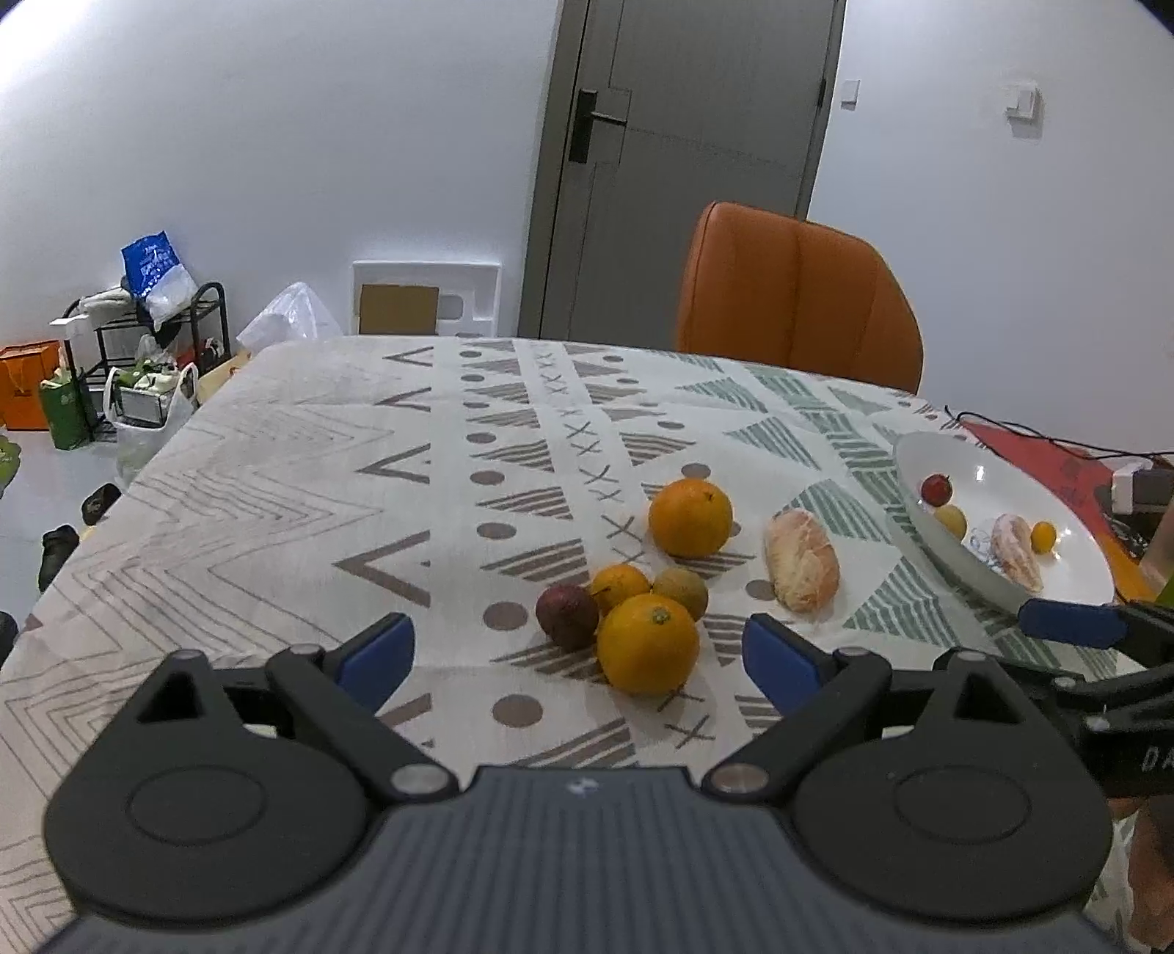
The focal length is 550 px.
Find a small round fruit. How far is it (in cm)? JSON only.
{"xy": [569, 614], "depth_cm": 20.4}
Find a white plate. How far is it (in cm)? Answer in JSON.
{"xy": [988, 488], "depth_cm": 35.3}
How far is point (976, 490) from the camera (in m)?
0.354
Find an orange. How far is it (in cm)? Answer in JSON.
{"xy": [690, 514], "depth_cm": 25.3}
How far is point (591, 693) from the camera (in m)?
0.196
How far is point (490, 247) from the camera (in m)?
1.494
